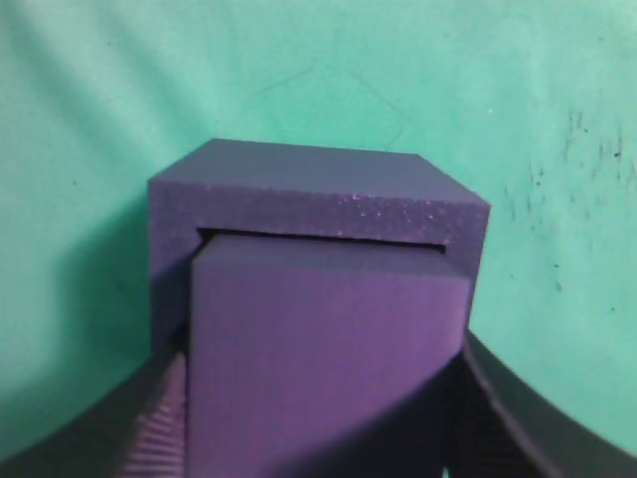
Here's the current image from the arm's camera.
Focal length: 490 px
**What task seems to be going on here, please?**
The gripper seems to be sliding a smaller purple piece into or out of a larger purple, box-like piece.

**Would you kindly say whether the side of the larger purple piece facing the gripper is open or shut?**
Open

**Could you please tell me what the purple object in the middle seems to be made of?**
Hard material, possibly plastic

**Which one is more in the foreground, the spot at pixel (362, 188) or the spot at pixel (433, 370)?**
the spot at pixel (433, 370)

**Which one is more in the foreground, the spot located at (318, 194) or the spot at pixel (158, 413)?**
the spot at pixel (158, 413)

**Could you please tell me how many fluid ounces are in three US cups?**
There are 24 US fluid ounces in three US cups.

